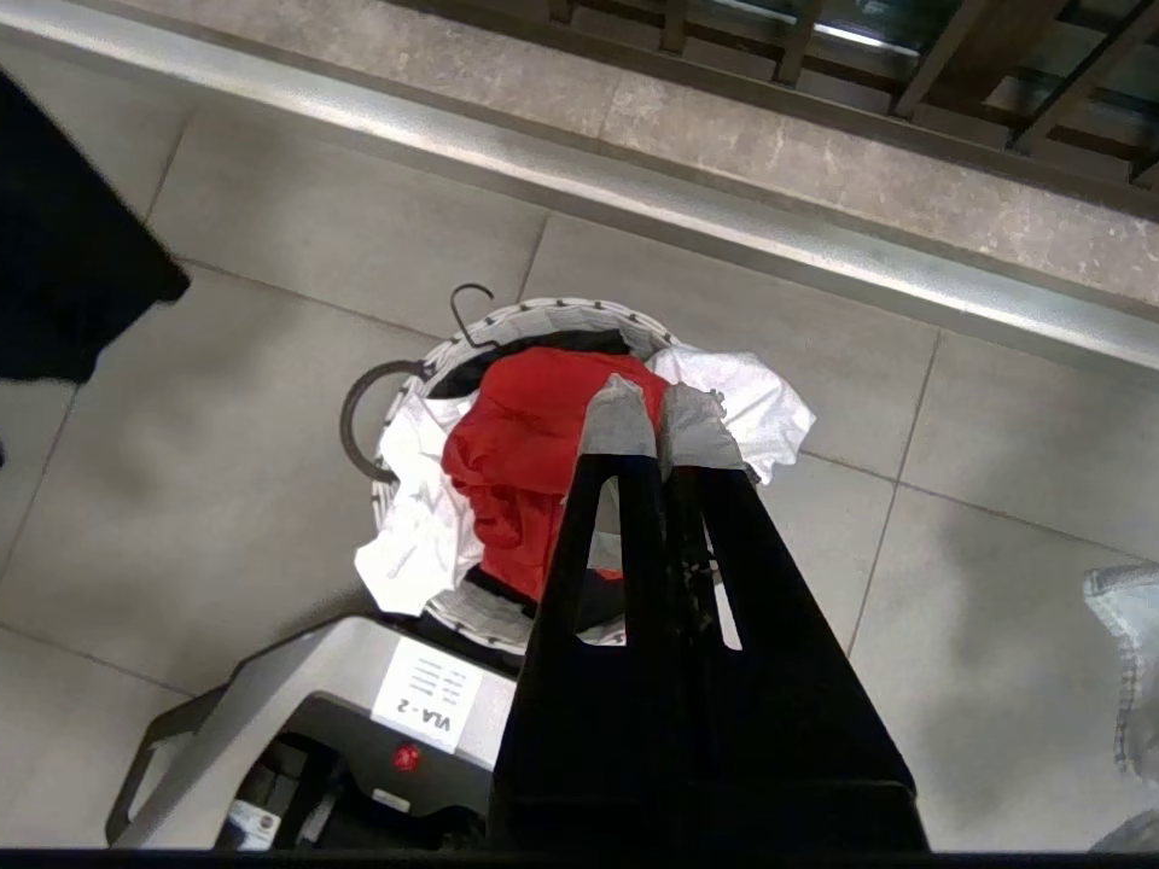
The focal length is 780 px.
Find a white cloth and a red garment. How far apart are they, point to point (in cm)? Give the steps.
White cloth: at (767, 418), depth: about 76.5 cm
Red garment: at (510, 454), depth: about 70.1 cm
Gap in the image plane: about 24.7 cm
Depth gap = 76.5 - 70.1 = 6.4 cm
Straight-line distance = sqrt(gap in the image plane^2 + depth gap^2) = sqrt(24.7^2 + 6.4^2) = 25.5 cm
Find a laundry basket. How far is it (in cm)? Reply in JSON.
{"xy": [466, 607], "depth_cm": 80.2}
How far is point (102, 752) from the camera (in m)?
1.105
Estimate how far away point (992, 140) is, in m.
0.835
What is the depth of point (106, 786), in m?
1.097
